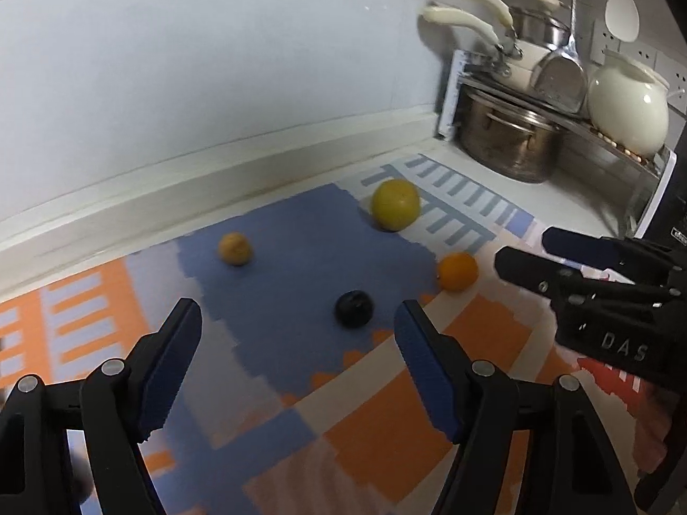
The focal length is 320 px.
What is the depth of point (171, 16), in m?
0.214
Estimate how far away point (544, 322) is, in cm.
21.2
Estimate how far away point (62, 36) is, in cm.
16.6
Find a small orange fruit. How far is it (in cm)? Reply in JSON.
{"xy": [457, 269], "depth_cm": 23.7}
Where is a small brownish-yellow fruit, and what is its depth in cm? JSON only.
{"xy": [235, 250], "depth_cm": 25.4}
